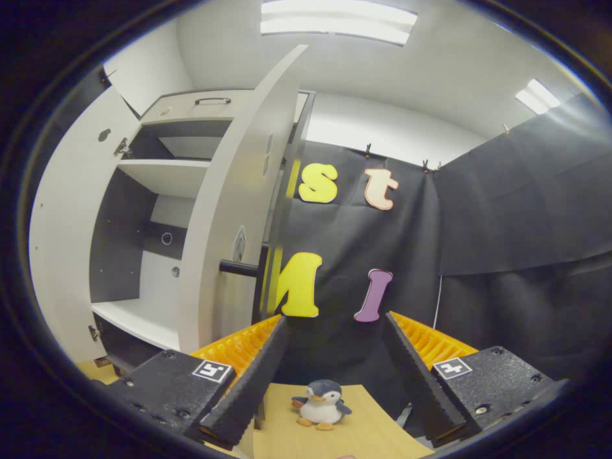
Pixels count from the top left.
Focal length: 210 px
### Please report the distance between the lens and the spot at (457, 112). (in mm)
Its depth is about 971 mm.

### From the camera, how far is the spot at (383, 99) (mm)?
It's about 1104 mm away.

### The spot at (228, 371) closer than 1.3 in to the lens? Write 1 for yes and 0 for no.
0

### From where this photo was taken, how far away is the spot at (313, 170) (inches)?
33.9 in, roughly.

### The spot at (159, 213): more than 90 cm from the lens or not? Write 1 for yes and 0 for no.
0

